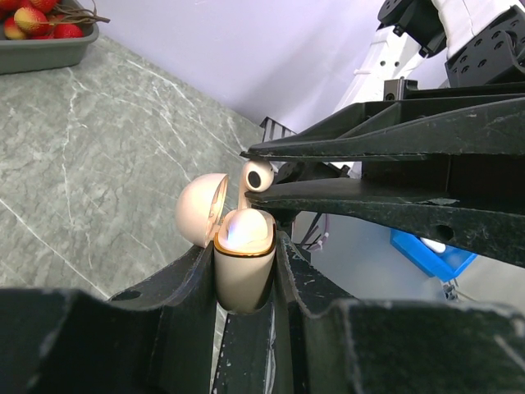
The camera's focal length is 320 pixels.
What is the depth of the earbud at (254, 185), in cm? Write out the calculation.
True span ≈ 1.3 cm
Opposite edges: (239, 184), (269, 186)
Apparent span = √((269 − 239)² + (186 − 184)²) = 30 px
Distance = focal length × true span / apparent span = 320 × 1.3 / 30 = 13.9 cm
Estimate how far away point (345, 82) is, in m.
0.687
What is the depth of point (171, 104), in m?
0.607
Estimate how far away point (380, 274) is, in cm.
62.5
